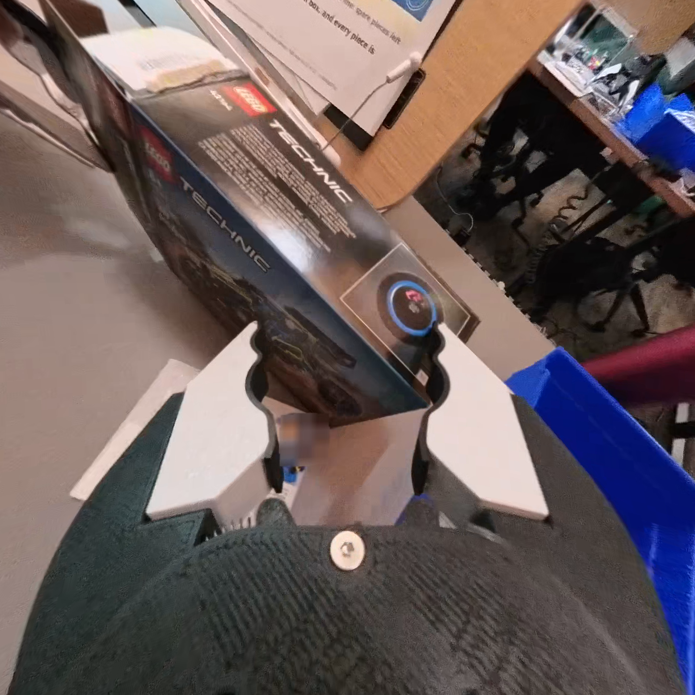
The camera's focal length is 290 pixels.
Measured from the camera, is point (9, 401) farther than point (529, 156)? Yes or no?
No

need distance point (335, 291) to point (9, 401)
distance from point (335, 291) to point (9, 401) is roughly 23 centimeters

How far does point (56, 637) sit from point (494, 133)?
Straight-line distance, point (494, 133) to point (56, 637): 209 centimeters.

